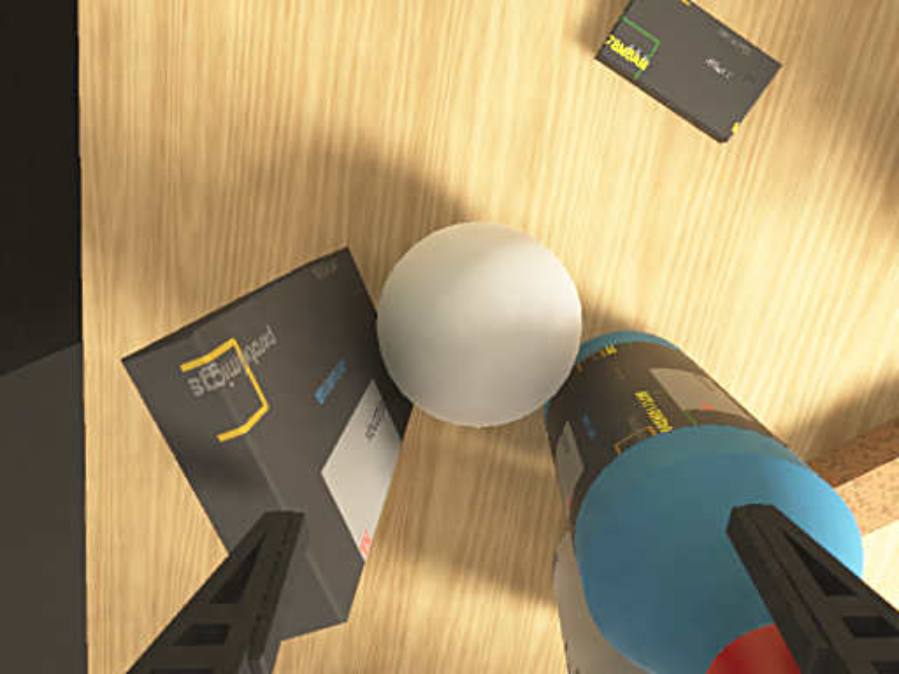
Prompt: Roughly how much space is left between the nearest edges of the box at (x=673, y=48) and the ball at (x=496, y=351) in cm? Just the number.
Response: 6

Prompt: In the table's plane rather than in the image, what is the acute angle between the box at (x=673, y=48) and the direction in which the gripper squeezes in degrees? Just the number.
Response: 33

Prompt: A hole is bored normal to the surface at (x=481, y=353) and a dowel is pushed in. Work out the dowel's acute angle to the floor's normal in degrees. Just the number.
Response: 4

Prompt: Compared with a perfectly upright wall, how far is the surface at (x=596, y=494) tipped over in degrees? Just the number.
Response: 0

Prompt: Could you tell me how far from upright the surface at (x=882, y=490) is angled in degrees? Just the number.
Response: 90

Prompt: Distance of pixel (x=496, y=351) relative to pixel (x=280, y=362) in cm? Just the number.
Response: 6

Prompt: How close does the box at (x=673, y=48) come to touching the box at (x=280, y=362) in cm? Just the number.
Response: 11

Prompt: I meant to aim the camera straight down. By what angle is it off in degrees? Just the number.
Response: 16

